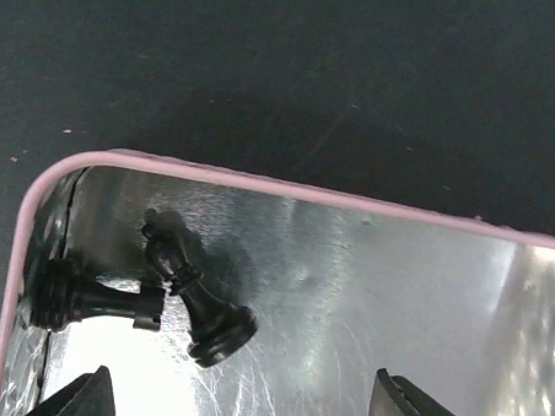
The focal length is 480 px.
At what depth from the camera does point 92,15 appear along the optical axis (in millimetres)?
119

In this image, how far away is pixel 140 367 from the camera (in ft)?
0.42

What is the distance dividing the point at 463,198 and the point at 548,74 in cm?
4.5

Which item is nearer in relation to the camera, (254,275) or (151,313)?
(151,313)

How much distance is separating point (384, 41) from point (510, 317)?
92mm

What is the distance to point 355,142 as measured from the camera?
0.14 metres

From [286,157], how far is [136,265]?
1.97 inches

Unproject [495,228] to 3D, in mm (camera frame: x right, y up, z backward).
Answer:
(42, -4, -95)

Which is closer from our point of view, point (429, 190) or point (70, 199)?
point (70, 199)

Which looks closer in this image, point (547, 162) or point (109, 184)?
point (109, 184)

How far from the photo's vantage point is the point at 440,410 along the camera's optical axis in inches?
2.95

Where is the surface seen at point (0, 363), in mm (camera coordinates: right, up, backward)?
(-48, -27, -78)

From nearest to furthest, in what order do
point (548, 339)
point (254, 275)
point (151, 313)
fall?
point (151, 313)
point (254, 275)
point (548, 339)

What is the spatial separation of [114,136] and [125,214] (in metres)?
0.02

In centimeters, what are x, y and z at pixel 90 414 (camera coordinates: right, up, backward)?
(-3.0, -3.3, -7.3)

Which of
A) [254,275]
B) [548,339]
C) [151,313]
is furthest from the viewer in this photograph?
[548,339]

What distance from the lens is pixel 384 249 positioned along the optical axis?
0.14 meters

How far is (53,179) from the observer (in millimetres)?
75

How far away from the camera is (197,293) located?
11.7 cm

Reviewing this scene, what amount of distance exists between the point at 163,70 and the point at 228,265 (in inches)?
2.14

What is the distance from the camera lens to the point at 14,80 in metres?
0.12

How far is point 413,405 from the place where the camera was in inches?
3.00

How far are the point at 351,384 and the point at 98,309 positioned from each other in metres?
0.08
